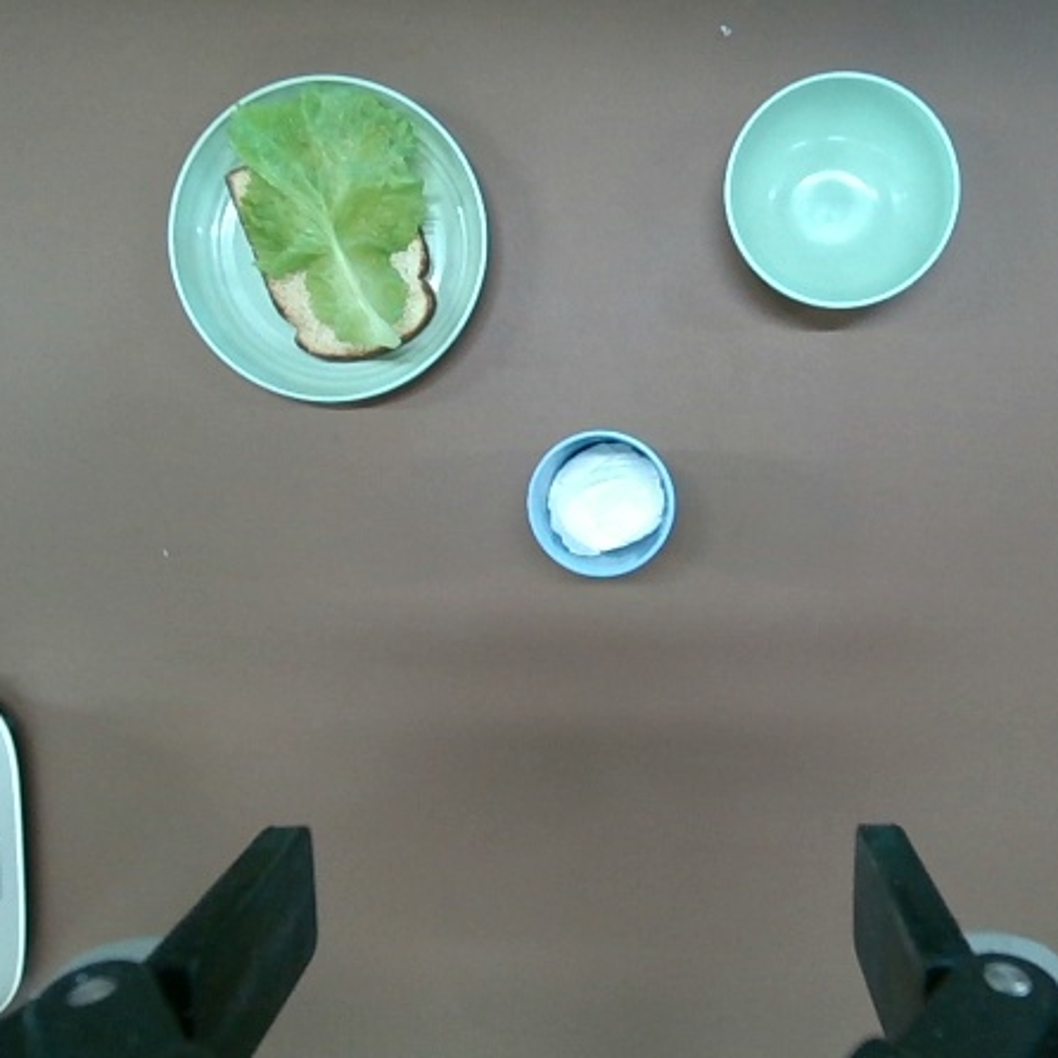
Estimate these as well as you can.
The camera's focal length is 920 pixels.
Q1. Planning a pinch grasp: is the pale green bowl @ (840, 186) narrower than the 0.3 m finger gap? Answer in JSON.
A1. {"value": true}

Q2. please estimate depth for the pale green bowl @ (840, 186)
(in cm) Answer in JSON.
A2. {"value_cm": 56.7}

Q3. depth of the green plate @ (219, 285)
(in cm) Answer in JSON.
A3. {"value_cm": 57.8}

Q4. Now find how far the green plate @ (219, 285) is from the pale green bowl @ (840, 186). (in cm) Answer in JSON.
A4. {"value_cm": 39.5}

